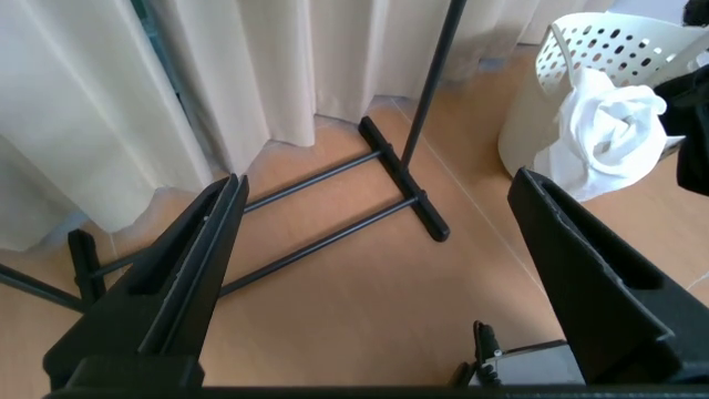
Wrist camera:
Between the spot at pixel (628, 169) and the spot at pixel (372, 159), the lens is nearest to the spot at pixel (628, 169).
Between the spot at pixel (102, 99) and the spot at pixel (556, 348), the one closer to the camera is the spot at pixel (556, 348).
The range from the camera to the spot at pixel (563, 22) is 85.2 cm.
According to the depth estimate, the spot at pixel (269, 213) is 90.6 cm from the camera.
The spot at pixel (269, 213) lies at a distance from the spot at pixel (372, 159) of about 31.6 cm.
